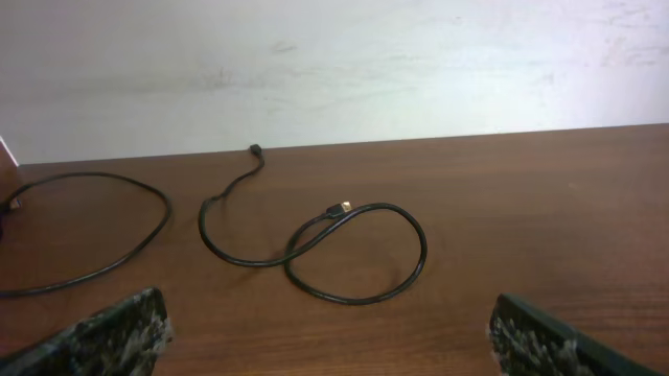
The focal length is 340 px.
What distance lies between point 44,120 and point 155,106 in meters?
0.196

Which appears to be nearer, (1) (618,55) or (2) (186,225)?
(2) (186,225)

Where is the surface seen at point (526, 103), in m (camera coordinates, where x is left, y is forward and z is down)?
(-0.342, 0.604, -0.152)

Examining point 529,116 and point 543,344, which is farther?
point 529,116

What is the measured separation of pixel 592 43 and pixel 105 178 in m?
0.834

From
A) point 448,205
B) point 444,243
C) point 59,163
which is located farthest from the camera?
point 59,163

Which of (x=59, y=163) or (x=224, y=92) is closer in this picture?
(x=224, y=92)

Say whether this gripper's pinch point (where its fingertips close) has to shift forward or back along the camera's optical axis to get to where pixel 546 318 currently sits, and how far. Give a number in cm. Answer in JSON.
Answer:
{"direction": "back", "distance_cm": 1.8}

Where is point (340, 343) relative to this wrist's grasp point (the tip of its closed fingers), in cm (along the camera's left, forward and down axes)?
(-0.5, 17.9, 9.1)

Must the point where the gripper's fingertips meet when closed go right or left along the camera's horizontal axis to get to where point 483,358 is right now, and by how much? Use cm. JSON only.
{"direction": "right", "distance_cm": 11.4}

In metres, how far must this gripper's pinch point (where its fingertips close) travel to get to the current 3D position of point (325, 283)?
0.242

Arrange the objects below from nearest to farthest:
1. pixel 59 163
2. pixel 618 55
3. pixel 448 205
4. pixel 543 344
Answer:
pixel 543 344
pixel 448 205
pixel 618 55
pixel 59 163

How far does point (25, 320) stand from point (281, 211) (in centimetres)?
26.9

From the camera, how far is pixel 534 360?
79 mm

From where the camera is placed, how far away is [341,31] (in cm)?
53.2

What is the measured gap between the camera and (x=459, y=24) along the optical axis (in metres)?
0.533

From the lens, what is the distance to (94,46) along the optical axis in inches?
20.71

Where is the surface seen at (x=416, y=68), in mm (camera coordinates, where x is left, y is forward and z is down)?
(-136, 565, -201)

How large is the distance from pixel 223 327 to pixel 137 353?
231 millimetres

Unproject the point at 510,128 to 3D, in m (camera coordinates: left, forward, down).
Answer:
(-0.326, 0.627, -0.112)

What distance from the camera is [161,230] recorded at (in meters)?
0.419

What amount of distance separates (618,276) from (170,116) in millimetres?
651

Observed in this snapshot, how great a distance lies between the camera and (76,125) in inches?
23.18

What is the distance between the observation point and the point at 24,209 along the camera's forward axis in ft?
1.568

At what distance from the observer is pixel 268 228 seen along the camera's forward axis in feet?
1.353

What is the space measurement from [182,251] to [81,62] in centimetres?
39.2

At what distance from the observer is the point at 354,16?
52.2 centimetres
